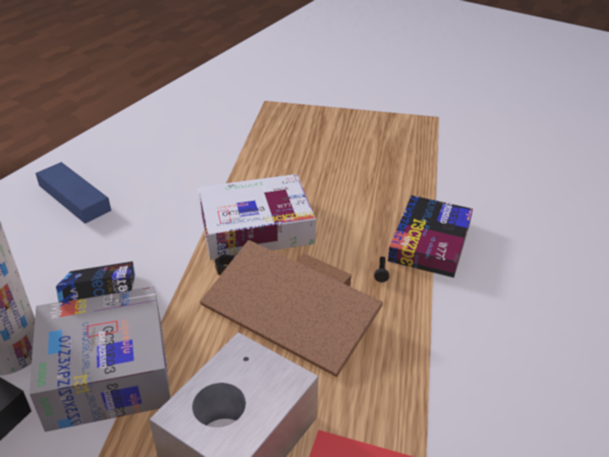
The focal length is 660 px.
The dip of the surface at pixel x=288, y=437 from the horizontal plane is 90°.
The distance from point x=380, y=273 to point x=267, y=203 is 0.135 m.
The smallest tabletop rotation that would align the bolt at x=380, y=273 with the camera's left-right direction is 83°.
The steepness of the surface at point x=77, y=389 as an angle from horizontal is 89°.
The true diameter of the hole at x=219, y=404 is 0.037 m.
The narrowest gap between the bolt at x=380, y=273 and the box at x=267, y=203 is 0.067 m.
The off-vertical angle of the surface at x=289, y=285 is 74°.
